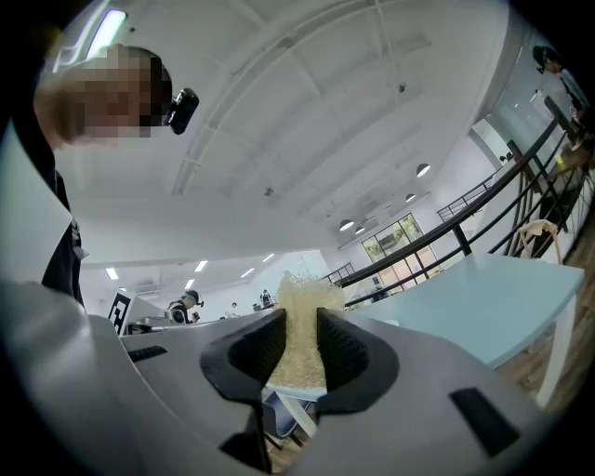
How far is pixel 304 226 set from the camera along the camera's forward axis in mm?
5066

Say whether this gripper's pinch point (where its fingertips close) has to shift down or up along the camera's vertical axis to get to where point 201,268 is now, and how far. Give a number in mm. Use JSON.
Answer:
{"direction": "down", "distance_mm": 839}

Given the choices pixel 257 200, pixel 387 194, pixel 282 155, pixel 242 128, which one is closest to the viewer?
pixel 242 128

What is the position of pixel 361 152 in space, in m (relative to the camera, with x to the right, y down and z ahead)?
(1.751, -2.551, 3.487)

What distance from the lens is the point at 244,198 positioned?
11.303ft

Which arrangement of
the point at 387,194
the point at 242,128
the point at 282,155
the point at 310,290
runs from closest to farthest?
the point at 310,290, the point at 242,128, the point at 282,155, the point at 387,194

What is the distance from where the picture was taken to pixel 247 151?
242.6 centimetres

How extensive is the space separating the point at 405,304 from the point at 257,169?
3.39 meters

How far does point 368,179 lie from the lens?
464.9 centimetres

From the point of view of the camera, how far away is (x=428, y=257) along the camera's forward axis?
17.782ft

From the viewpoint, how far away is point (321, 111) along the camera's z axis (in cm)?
222.2

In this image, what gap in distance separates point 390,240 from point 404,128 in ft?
16.21

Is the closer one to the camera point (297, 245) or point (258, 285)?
point (297, 245)

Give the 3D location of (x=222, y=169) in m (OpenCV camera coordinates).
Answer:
(-1.613, -1.485, 2.515)

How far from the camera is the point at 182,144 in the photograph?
59.70 inches

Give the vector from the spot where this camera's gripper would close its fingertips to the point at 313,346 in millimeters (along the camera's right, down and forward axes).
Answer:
(18, 35, -5)

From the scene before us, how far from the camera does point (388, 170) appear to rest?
4.43 m

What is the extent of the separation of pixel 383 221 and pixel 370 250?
1576 mm

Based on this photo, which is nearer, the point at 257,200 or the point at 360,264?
the point at 257,200

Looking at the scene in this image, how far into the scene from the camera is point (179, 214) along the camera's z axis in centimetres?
209.5

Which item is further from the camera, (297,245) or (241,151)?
(297,245)

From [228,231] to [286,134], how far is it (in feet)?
7.76

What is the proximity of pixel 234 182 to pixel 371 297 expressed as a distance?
3.34m

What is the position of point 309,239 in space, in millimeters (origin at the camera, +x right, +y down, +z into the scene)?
(310, -62, 5005)

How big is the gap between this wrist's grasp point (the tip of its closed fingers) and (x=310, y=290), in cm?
2.0

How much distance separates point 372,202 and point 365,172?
2.24m

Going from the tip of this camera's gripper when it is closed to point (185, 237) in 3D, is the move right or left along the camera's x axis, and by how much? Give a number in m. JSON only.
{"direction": "left", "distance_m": 2.004}
